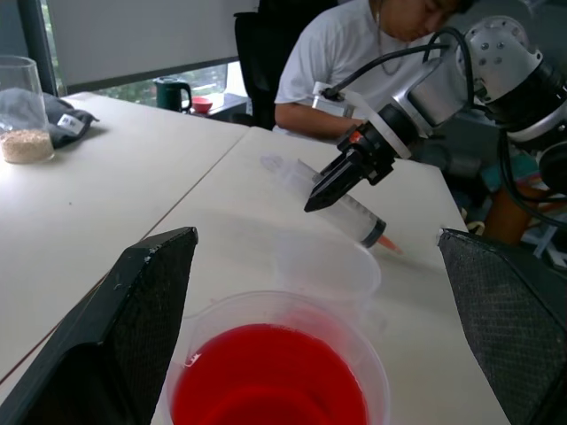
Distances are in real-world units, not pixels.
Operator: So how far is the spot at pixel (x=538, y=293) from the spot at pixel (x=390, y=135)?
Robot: 29.3 centimeters.
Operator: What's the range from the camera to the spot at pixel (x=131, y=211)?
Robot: 40.1 centimeters.
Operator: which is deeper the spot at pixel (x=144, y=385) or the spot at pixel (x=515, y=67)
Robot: The spot at pixel (x=515, y=67).
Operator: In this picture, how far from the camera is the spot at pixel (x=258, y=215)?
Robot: 42.5 centimeters.
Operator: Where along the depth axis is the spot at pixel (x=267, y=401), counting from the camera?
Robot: 19.7 centimeters.
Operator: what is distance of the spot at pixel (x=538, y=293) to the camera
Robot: 6.2 centimeters.
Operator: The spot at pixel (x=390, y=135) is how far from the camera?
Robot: 33.5 centimeters.
